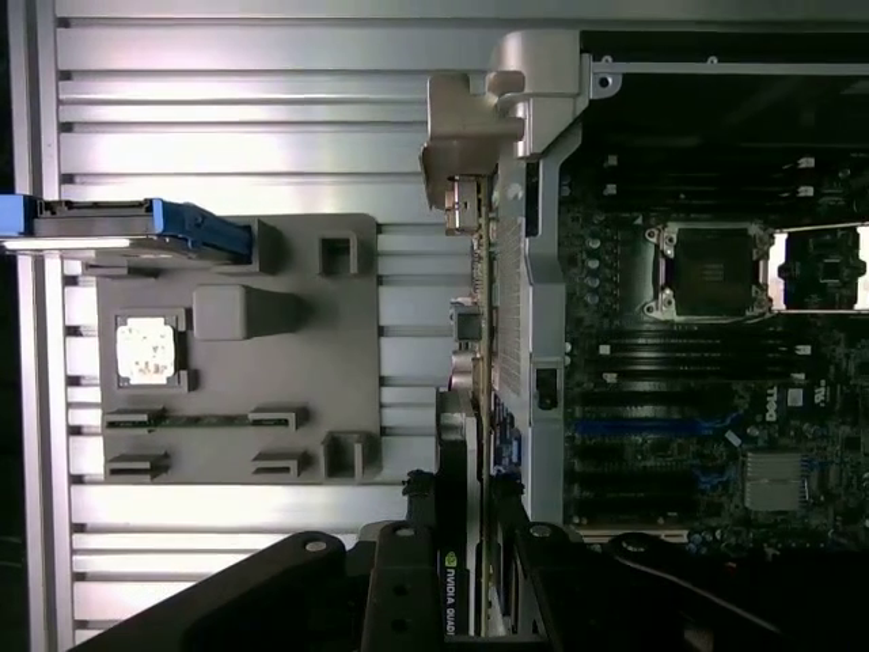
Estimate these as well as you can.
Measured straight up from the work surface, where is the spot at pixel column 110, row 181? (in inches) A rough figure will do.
0

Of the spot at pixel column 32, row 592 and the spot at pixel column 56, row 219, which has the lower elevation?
spot at pixel column 32, row 592

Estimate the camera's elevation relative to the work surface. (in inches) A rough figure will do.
16

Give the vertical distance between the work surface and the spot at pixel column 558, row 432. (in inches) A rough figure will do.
7

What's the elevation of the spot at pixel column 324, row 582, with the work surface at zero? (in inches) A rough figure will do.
13

